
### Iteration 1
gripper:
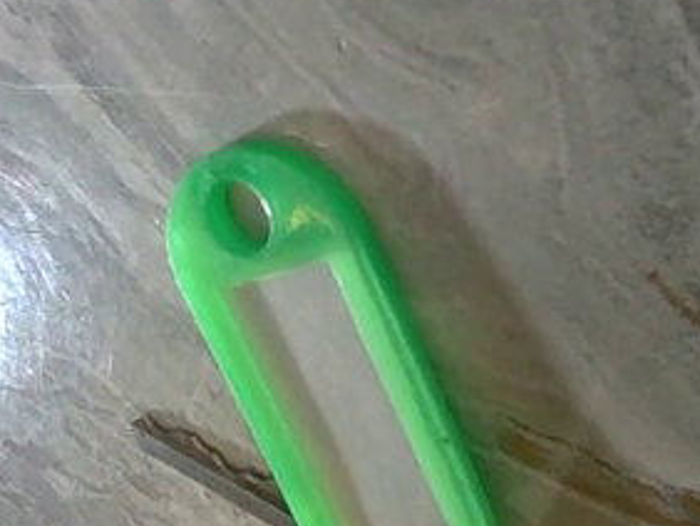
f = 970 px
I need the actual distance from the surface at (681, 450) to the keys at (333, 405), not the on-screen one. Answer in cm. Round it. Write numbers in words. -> Three centimetres.
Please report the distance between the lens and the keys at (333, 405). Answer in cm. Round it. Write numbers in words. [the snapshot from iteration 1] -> Nine centimetres.
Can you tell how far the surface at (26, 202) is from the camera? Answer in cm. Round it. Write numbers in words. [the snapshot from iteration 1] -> Ten centimetres.

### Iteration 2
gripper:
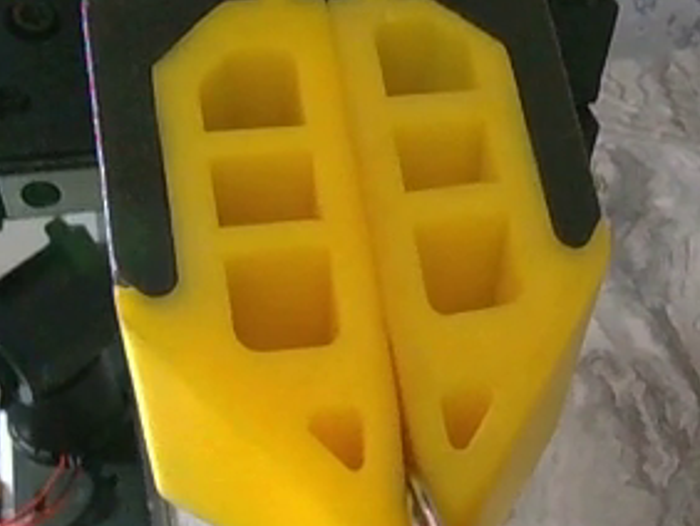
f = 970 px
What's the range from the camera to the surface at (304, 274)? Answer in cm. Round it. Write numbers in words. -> Ten centimetres.
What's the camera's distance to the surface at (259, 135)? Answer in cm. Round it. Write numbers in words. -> Ten centimetres.
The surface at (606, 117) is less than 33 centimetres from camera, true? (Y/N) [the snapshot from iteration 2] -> N.
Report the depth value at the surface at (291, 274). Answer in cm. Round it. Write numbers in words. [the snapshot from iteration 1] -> Nine centimetres.
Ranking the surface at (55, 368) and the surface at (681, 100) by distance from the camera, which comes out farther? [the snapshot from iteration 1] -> The surface at (55, 368).
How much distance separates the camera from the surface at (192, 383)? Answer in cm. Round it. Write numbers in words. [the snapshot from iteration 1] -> Ten centimetres.
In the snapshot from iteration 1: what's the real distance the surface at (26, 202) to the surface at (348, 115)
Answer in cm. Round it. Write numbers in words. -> Four centimetres.
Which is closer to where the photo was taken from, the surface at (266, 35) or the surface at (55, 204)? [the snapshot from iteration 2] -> The surface at (266, 35).
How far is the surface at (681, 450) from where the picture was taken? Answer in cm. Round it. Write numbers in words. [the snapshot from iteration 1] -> Seven centimetres.
